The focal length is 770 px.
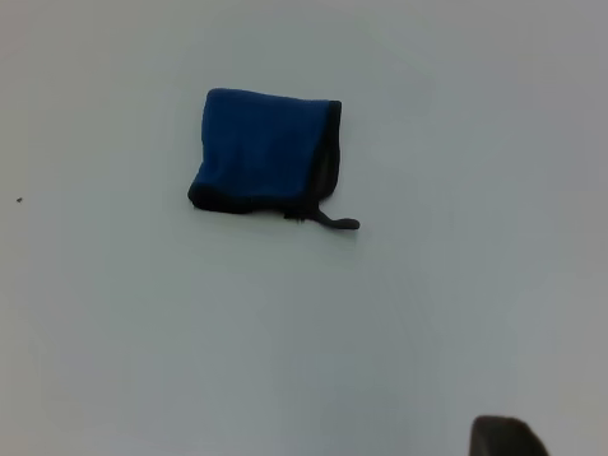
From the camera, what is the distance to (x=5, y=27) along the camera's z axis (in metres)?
0.67

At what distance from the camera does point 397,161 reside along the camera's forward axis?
60.7 cm

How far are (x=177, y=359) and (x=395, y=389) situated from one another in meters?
0.14

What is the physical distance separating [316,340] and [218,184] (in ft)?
0.46

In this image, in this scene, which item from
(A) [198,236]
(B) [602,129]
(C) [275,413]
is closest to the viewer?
(C) [275,413]

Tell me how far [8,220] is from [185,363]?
17.6cm

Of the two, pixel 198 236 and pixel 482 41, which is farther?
pixel 482 41

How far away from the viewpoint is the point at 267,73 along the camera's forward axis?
2.136 ft

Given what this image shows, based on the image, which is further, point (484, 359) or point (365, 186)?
point (365, 186)

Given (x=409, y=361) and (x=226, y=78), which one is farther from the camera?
(x=226, y=78)

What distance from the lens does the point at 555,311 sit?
541mm

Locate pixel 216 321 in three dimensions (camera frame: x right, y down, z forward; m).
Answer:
(-0.060, 0.064, 0.524)

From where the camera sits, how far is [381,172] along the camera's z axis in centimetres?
60.0

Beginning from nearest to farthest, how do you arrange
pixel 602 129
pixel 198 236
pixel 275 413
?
pixel 275 413 → pixel 198 236 → pixel 602 129

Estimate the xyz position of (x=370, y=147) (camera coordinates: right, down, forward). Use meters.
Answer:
(0.052, -0.063, 0.613)

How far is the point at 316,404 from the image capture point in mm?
496

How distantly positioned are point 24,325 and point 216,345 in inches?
5.13

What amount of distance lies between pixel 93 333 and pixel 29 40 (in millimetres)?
287

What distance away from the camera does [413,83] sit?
65.2cm

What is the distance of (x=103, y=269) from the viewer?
1.779 ft

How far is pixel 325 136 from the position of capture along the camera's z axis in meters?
0.60

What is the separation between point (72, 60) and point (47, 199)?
0.464ft

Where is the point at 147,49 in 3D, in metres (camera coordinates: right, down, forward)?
(-0.133, -0.152, 0.660)
